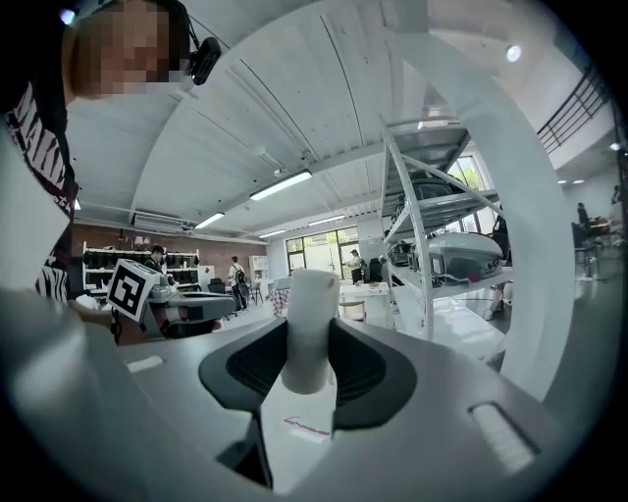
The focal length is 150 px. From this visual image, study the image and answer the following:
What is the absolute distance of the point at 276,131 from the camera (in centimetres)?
151.3

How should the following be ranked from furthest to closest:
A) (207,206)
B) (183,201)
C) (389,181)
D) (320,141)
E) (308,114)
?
1. (207,206)
2. (183,201)
3. (320,141)
4. (308,114)
5. (389,181)

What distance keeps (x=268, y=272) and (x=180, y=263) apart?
2.735 meters

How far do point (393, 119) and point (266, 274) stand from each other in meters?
5.102

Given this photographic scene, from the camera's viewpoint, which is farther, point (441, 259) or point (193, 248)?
point (193, 248)

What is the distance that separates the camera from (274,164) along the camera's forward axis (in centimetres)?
212.9

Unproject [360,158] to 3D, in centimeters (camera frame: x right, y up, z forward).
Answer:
(70.1, 130.2, 191.7)

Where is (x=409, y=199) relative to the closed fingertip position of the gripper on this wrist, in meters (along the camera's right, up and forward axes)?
(0.442, 0.268, 0.471)

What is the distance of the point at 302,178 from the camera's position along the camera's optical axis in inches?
81.49

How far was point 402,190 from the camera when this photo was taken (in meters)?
1.332

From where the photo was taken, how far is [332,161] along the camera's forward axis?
209.8cm

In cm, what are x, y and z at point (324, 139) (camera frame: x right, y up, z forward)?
(15.9, 146.5, 175.0)

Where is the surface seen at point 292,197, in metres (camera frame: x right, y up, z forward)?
(-0.463, 1.174, 3.365)

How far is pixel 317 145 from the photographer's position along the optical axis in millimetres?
1852

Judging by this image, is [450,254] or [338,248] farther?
[338,248]

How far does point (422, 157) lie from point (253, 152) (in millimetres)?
1660

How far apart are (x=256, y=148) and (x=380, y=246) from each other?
433.2cm

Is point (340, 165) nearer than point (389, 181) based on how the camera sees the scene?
No

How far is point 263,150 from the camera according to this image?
1462 millimetres

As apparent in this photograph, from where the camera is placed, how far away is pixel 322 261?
15.916 feet

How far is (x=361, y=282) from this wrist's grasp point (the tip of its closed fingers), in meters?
2.426

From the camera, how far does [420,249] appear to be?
0.556 m

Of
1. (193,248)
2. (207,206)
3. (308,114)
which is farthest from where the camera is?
(193,248)

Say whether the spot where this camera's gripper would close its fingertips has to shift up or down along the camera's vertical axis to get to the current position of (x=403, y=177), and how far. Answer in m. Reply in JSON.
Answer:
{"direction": "up", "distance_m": 0.375}

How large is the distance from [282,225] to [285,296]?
2.260 meters

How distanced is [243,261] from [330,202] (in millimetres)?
3486

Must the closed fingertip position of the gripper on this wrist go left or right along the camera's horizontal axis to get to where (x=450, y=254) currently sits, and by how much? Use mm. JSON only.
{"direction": "right", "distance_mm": 650}
